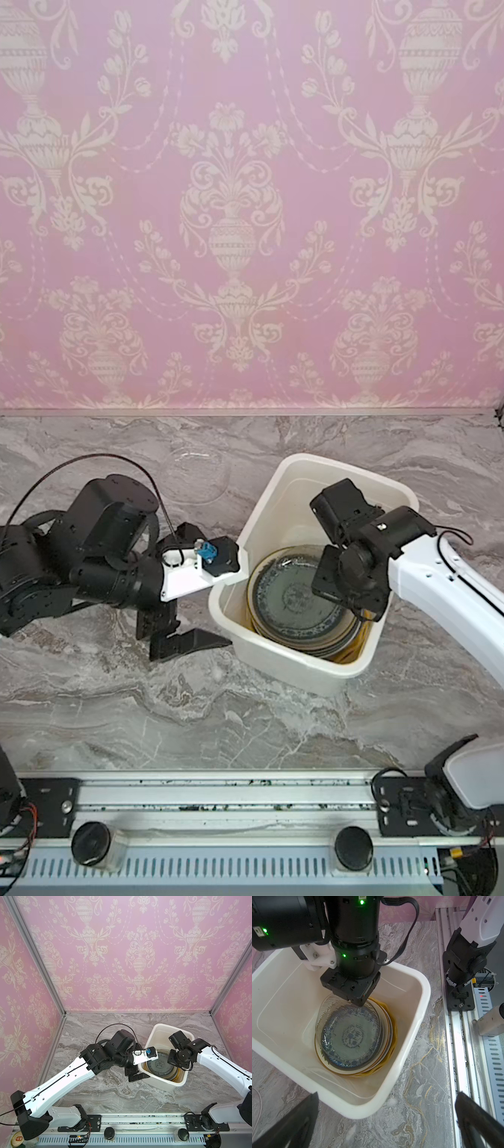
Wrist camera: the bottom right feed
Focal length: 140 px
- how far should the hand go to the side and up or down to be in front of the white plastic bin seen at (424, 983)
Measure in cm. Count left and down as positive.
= (-6.2, -3.3)
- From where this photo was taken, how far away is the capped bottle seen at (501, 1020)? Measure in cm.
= 28.8
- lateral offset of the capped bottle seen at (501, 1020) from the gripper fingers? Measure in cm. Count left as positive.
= -23.4
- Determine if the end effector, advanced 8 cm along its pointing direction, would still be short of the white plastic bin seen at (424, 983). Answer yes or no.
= yes
